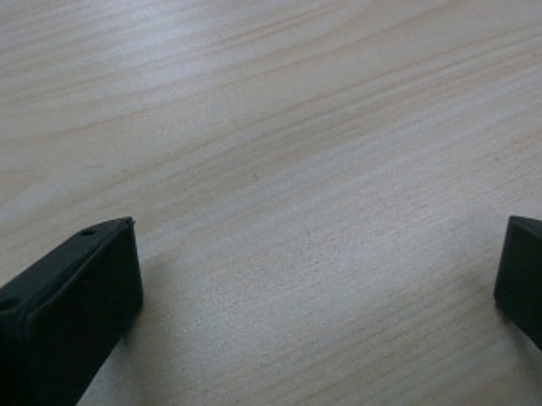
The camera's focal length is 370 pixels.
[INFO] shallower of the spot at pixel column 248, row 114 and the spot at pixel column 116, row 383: the spot at pixel column 116, row 383
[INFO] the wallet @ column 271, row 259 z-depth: not found
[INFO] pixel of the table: column 285, row 127
